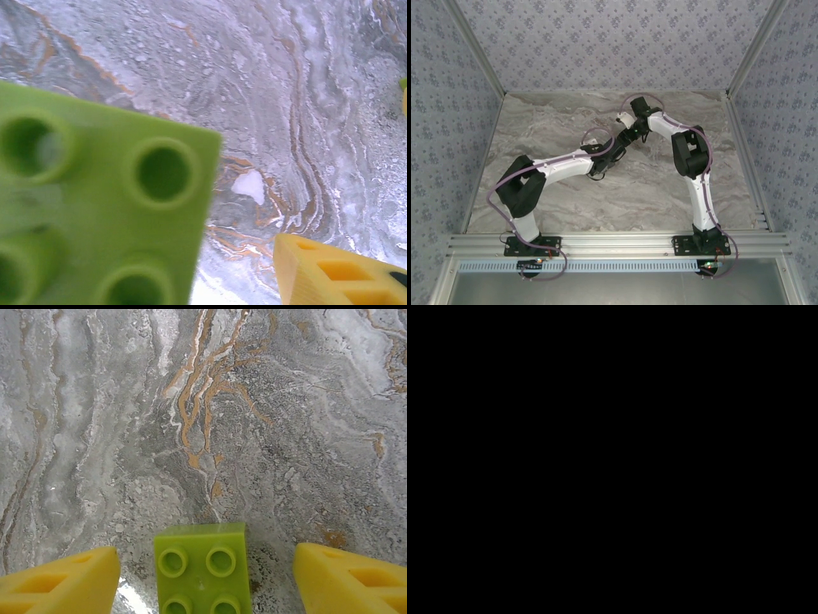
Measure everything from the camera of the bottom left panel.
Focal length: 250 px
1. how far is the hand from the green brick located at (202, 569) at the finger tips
roughly 0.012m
